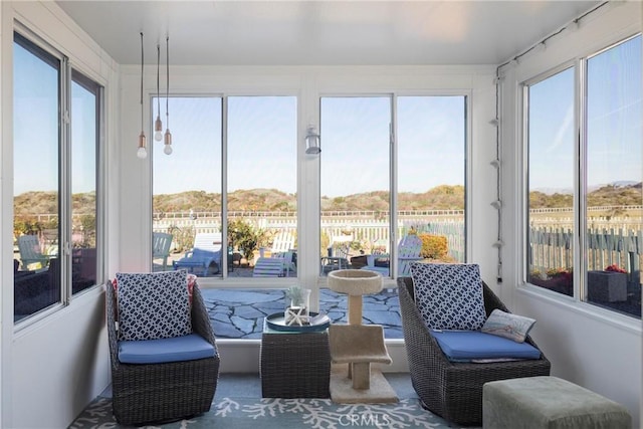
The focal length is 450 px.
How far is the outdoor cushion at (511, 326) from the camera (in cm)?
303.5
